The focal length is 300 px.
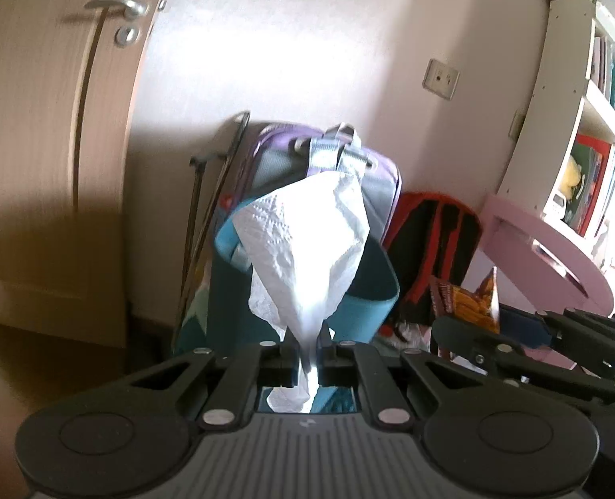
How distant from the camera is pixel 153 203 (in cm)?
72.6

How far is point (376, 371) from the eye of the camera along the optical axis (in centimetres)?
8.1

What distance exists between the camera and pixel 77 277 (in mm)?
673

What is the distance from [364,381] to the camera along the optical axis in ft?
0.245

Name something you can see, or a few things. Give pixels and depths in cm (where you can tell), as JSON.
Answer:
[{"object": "pink table", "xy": [550, 251]}, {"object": "teal trash bin", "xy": [374, 311], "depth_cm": 30.4}, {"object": "white crumpled tissue", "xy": [306, 247], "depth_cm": 12.0}]

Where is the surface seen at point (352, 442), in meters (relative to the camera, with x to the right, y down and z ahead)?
(0.009, 0.039, 0.051)

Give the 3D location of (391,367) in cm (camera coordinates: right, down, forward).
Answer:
(2.6, 3.7, 8.6)

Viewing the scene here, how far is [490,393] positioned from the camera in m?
0.060

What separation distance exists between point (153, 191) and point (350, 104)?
21.39 inches

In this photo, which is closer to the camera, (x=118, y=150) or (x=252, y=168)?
(x=252, y=168)

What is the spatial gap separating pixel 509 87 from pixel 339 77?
49.0cm

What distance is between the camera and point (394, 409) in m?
0.060

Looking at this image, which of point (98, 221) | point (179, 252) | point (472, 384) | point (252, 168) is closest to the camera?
point (472, 384)

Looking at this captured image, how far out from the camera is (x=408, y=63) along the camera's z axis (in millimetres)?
593

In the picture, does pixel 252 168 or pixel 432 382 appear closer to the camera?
pixel 432 382

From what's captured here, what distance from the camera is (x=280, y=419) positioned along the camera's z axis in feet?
0.190

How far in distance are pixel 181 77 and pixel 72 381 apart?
922 mm

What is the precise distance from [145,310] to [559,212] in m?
1.250
